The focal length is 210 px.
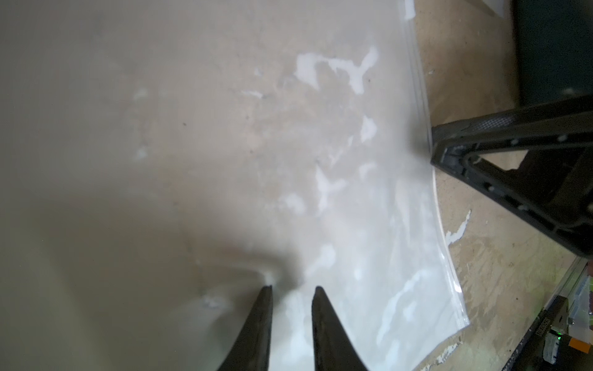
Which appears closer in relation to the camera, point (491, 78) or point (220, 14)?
point (220, 14)

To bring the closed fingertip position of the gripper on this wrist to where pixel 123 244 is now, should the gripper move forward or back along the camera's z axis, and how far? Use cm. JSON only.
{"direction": "back", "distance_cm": 2.3}

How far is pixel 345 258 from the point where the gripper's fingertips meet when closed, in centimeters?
4.0

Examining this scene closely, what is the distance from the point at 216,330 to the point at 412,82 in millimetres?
177

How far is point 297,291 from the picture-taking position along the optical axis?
10.6 centimetres

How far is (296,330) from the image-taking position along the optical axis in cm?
10.7

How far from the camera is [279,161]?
99 mm

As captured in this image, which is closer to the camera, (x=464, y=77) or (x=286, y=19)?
(x=286, y=19)

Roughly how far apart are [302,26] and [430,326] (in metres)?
0.217

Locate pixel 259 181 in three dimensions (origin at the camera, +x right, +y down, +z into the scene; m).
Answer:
(-0.016, -0.001, 0.094)

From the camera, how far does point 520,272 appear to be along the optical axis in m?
0.260

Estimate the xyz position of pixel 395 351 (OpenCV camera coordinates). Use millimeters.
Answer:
(71, 112, 146)

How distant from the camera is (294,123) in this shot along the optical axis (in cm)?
10.1

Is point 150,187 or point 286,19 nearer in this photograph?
point 150,187

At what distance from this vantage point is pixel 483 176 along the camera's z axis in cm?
12.0

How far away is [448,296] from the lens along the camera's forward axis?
177 millimetres

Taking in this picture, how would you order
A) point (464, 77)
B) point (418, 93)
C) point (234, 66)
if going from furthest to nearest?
point (464, 77) → point (418, 93) → point (234, 66)

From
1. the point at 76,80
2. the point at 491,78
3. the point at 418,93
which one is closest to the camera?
the point at 76,80

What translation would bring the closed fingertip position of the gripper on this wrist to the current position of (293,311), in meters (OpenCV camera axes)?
(-0.001, 0.011, 0.010)

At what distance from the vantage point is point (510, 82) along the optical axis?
0.734ft

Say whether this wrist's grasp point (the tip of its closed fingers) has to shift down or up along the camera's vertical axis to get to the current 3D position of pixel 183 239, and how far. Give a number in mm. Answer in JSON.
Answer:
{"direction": "up", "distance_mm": 30}

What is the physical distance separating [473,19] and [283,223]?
0.235 m

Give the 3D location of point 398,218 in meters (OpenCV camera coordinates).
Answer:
(0.071, 0.023, 0.142)

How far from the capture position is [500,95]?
0.696ft

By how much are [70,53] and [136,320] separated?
0.085 metres

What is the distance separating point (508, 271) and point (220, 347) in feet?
1.049

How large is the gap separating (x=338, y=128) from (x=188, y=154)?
75 millimetres
